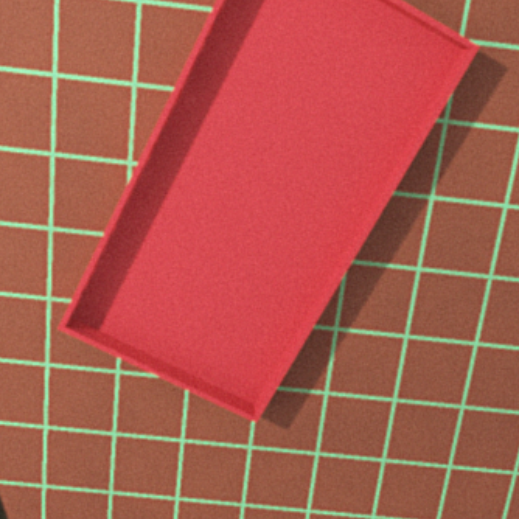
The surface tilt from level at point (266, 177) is 0°.
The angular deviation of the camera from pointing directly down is 17°.
